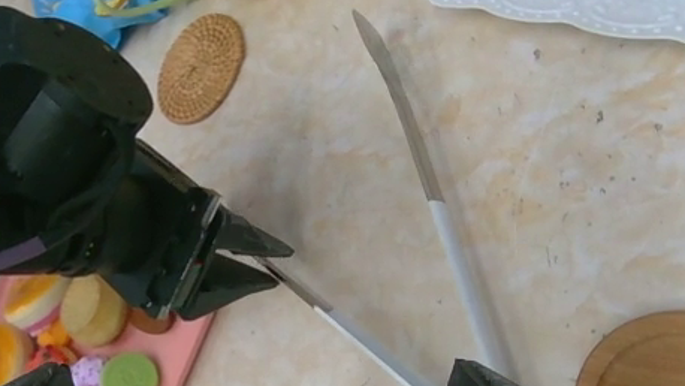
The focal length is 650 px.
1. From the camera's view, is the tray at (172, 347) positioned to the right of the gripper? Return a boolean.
false
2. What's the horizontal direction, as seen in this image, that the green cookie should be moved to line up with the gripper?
right
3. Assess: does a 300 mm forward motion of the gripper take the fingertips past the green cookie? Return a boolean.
true
